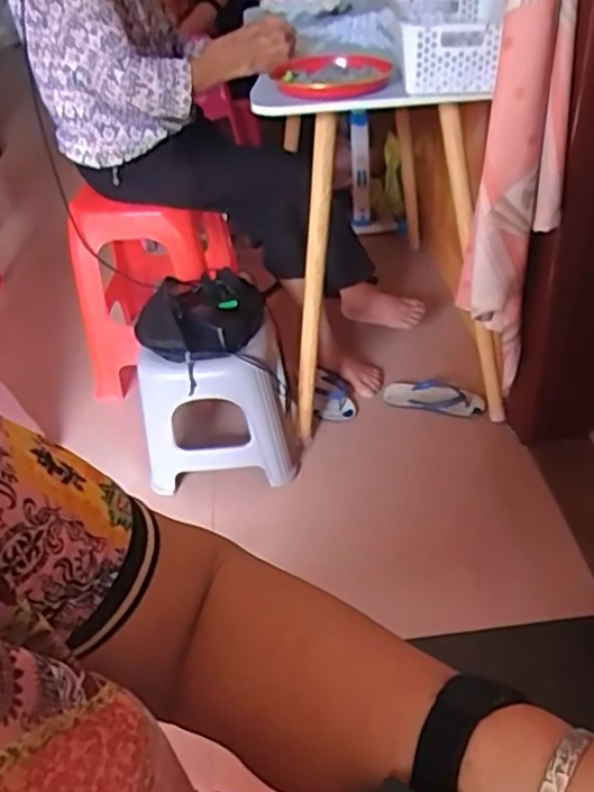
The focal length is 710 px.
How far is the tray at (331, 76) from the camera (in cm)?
129.2
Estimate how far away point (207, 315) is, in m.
1.345
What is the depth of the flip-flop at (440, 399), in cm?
175.1
